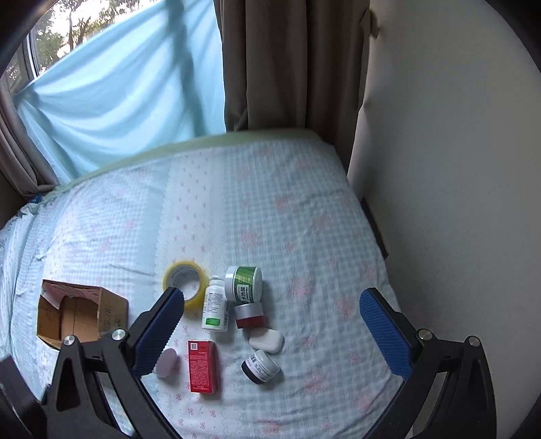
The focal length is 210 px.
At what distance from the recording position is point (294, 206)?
485 millimetres

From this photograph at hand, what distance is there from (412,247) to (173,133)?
1.045 metres

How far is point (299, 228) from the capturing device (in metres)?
0.455

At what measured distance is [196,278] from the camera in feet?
1.345

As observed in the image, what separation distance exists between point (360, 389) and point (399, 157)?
1.863 feet

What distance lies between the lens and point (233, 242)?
0.446 m

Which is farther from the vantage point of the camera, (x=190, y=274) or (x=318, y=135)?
(x=318, y=135)

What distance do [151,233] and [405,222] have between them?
67.9cm

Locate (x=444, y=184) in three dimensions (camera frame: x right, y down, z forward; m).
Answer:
(0.378, -0.103, 0.325)

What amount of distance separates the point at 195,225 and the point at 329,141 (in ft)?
1.877

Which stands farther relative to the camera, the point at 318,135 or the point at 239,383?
the point at 318,135

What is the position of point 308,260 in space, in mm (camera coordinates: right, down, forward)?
(76, 59, 414)

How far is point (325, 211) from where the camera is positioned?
1.575 ft

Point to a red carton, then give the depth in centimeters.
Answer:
[202,365], 28.8 centimeters

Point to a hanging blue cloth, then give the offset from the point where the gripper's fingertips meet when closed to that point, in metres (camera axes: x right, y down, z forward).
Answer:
(118, 94), offset (-0.669, -0.635, 0.438)

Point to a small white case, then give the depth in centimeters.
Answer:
(266, 339), 33.0 centimeters

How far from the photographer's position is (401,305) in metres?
0.507

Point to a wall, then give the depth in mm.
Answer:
[439, 168], 332 mm

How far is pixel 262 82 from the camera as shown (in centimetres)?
51.8

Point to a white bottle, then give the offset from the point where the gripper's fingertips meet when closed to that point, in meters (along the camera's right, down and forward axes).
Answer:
(214, 304), offset (-0.101, 0.091, 0.211)

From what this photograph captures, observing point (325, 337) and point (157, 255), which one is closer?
point (325, 337)

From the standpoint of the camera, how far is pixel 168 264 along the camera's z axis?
422mm

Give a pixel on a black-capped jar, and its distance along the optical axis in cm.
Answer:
[260, 367], 27.7 cm
